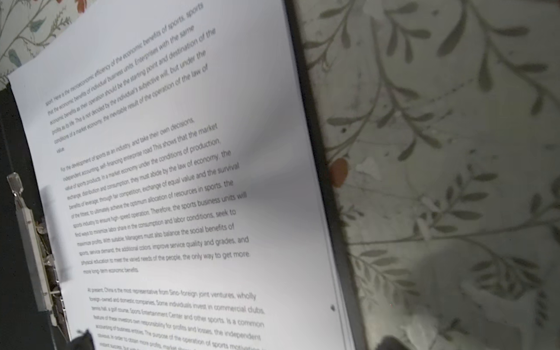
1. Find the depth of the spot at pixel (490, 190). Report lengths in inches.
4.0 in
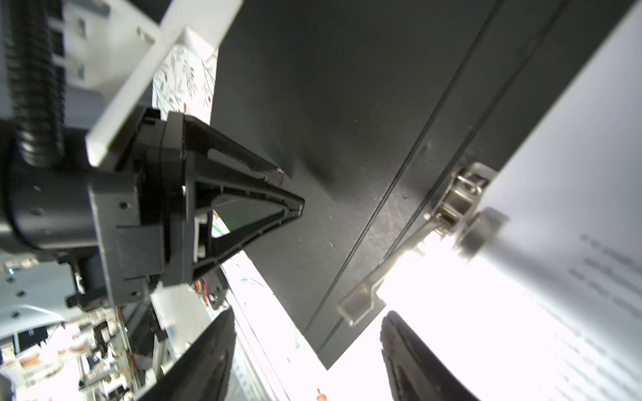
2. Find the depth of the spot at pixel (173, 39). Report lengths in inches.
3.6 in
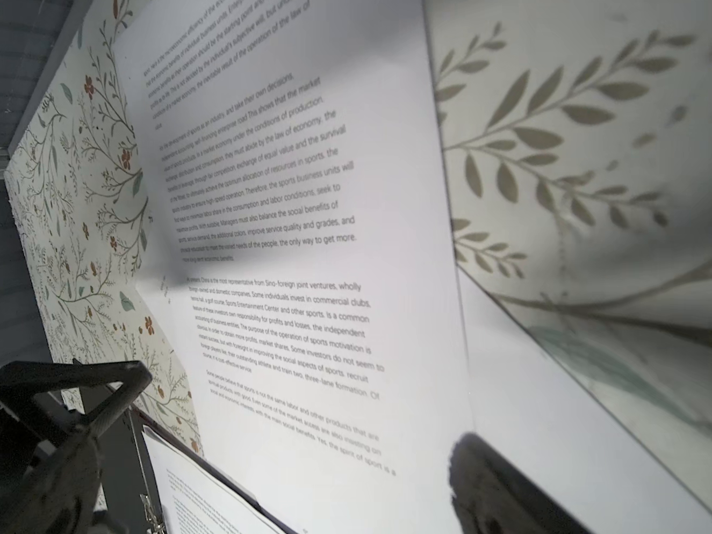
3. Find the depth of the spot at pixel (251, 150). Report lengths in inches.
6.6 in
